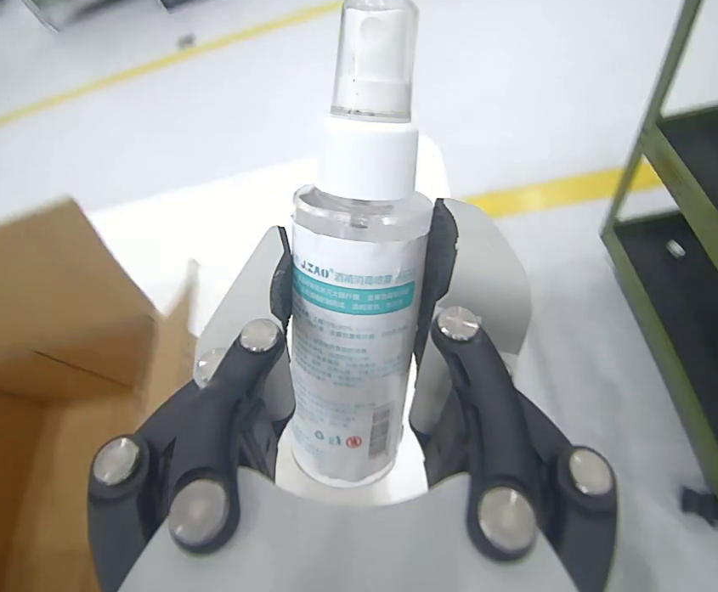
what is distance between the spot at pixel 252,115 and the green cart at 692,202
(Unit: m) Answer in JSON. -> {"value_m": 1.640}
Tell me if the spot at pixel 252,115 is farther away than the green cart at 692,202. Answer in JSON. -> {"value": true}
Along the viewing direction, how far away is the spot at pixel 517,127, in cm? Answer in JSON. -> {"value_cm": 130.1}
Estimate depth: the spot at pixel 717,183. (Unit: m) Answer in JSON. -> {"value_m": 0.605}
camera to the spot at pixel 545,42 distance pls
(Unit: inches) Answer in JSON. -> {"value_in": 56.8}
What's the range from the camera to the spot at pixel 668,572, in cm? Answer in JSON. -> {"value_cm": 76.8}
